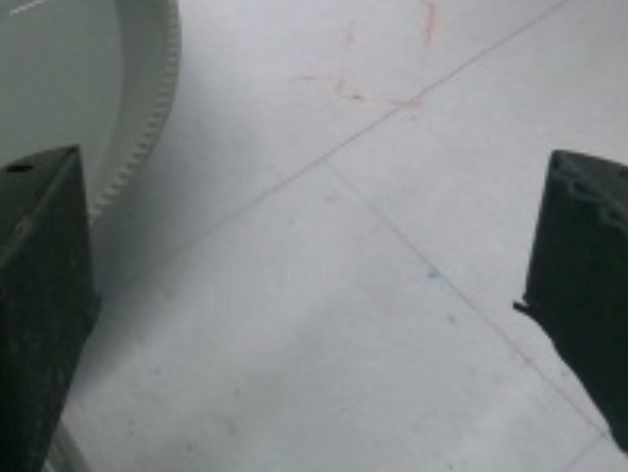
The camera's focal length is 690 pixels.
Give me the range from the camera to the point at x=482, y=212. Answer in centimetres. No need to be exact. 18 cm.
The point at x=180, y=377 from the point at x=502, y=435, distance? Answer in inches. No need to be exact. 3 in.
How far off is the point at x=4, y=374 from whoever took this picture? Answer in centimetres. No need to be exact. 8 cm.
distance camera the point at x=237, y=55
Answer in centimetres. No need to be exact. 20 cm.
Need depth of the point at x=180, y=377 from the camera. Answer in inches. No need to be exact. 6 in.
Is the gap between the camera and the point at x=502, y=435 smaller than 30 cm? Yes.
